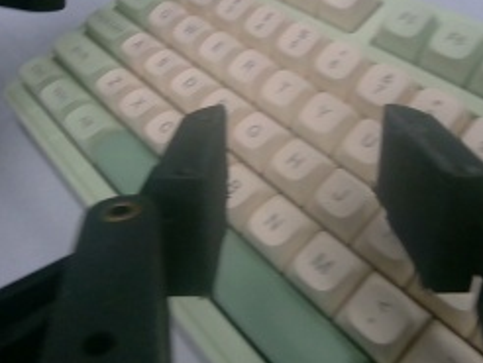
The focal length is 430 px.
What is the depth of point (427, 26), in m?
0.14
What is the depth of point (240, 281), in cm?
12.0
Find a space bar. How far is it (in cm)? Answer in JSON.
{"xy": [297, 338], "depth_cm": 10.8}
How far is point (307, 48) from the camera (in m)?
0.15
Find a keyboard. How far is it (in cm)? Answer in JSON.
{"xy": [244, 28], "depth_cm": 17.1}
